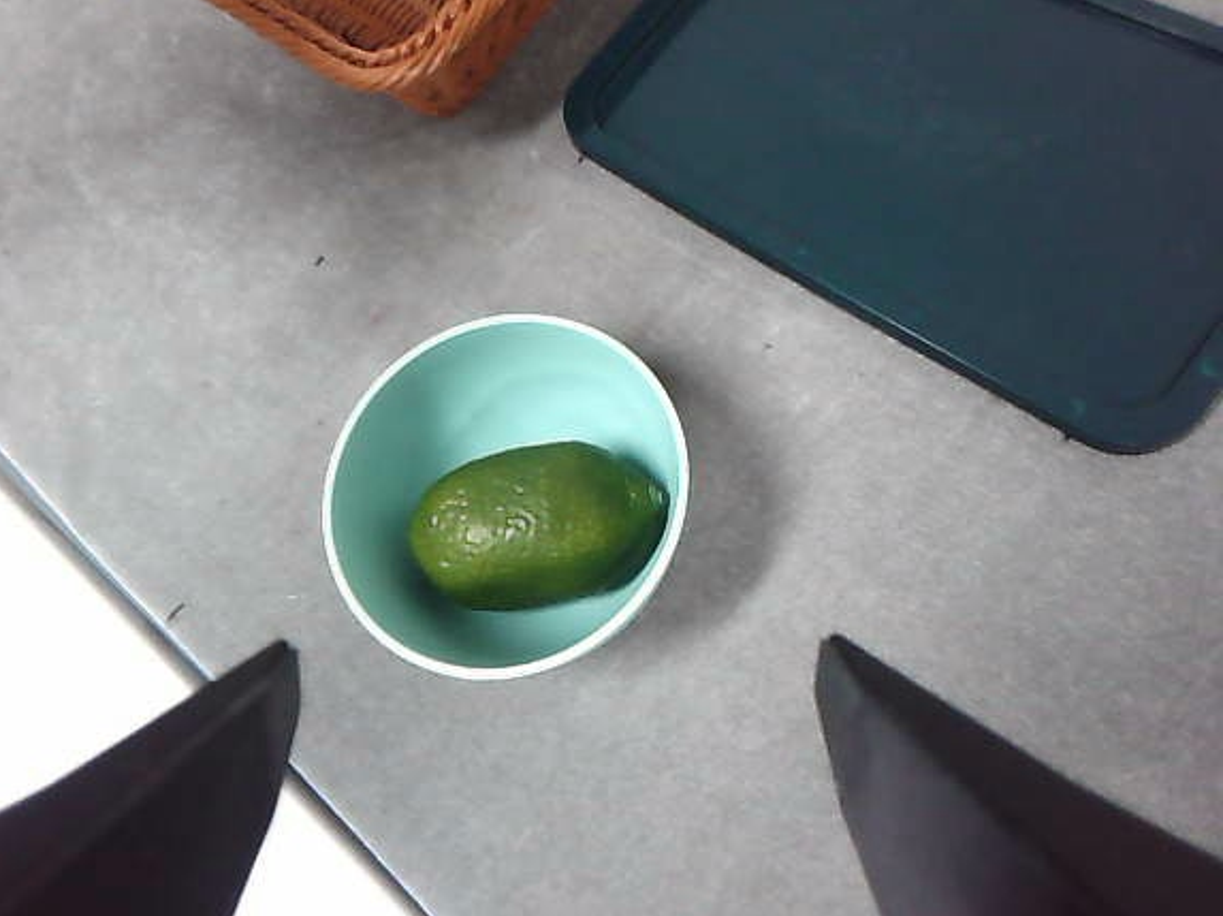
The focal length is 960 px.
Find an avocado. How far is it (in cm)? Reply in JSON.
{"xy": [536, 526], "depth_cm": 29.9}
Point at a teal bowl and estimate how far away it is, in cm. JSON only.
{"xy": [372, 428], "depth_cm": 32.4}
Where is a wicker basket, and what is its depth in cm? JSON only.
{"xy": [393, 3], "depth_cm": 45.6}
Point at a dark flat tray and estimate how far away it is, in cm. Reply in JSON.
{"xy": [925, 144], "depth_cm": 36.7}
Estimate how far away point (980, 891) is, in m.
0.084
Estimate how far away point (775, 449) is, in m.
0.342
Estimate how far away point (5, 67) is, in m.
0.513
